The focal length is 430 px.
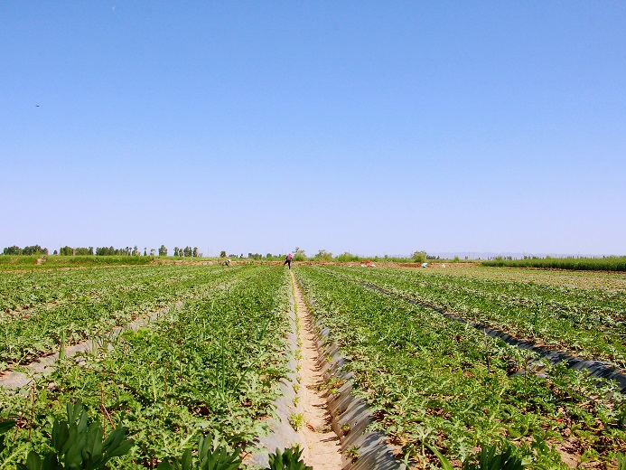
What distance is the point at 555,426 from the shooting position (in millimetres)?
4532

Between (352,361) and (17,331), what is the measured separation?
5.68m

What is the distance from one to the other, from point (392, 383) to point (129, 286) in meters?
15.3

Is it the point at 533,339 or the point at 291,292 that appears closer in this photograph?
the point at 533,339

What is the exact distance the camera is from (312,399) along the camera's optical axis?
6.68 metres

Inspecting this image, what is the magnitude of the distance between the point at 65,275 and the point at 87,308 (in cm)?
1792

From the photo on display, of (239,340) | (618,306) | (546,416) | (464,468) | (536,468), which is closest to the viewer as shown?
(464,468)

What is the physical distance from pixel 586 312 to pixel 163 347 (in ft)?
36.7

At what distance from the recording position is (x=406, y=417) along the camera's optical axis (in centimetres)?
423

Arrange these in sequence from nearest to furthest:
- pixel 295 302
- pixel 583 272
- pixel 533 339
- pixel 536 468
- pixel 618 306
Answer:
pixel 536 468
pixel 533 339
pixel 618 306
pixel 295 302
pixel 583 272

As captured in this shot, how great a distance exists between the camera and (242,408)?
4.14 metres

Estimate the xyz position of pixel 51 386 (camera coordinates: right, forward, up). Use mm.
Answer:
(-3474, 5854, -2011)

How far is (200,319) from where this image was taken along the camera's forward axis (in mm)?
9089

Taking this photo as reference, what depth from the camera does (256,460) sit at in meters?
3.66

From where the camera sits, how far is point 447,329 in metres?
8.83

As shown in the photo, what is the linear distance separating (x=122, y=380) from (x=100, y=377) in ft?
1.99

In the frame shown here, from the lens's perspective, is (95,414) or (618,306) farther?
(618,306)

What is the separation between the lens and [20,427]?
4040mm

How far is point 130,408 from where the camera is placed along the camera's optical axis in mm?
4290

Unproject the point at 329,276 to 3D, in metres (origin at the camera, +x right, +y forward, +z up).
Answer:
(1.08, 28.61, -2.72)

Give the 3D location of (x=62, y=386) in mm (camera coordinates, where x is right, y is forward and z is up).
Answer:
(-2799, 4936, -1697)

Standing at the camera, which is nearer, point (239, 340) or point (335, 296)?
point (239, 340)

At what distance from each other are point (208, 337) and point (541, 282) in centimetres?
2554
